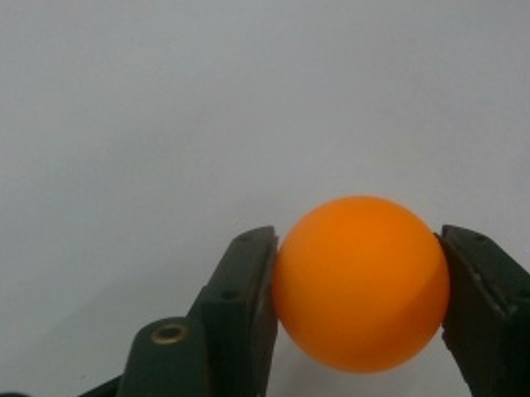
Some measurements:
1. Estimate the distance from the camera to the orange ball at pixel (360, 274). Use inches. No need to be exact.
roughly 3 in
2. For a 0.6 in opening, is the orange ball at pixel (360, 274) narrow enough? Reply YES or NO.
NO
